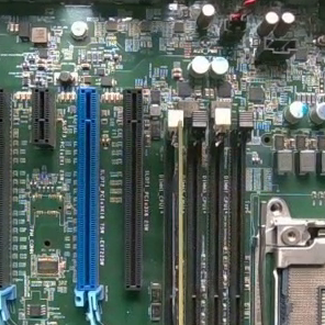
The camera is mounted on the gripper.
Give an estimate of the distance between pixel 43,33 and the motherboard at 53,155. ~57 mm
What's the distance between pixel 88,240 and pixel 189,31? ~108 mm
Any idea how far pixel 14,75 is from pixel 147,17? ~68 mm
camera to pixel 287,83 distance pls ~211 mm
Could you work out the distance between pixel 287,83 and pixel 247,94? ~20 mm
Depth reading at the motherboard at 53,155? ~202 mm
